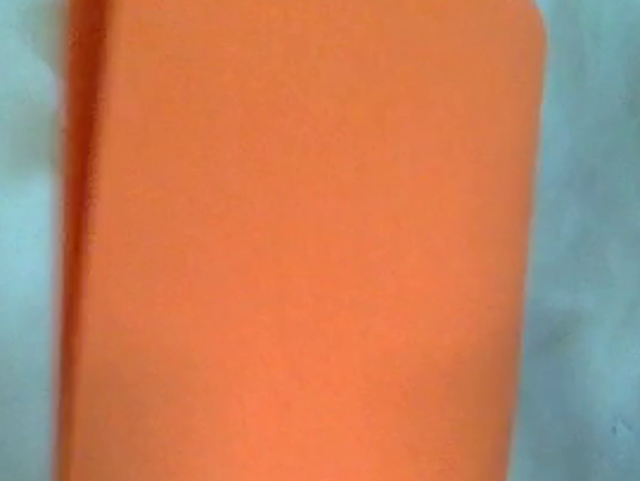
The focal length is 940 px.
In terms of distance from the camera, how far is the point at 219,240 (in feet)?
0.33

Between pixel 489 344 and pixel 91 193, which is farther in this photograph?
pixel 489 344

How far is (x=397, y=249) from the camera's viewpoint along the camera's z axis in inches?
5.07

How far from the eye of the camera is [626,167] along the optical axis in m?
0.22

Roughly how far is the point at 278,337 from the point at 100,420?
0.03 metres

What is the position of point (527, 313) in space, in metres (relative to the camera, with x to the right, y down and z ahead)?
(0.037, 0.014, 0.175)

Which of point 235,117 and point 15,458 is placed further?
point 235,117

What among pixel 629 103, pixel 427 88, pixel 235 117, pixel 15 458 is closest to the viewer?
pixel 15 458

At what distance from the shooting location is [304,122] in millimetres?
112

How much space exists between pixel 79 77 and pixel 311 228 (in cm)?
3.7

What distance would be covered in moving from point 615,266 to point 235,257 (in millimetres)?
135

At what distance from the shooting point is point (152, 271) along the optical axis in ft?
0.30

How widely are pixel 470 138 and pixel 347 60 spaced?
0.111ft

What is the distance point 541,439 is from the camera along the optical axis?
0.599 feet

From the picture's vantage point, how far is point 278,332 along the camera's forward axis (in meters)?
0.11

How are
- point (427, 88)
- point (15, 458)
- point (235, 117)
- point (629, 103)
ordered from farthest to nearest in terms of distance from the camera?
point (629, 103), point (427, 88), point (235, 117), point (15, 458)

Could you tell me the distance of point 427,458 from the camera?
137mm

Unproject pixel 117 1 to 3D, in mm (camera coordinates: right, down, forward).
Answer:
(-19, -22, 90)

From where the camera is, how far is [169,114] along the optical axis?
0.10 meters

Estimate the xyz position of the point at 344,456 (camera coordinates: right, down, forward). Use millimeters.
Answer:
(3, 28, 119)

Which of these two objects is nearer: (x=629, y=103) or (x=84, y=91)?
(x=84, y=91)
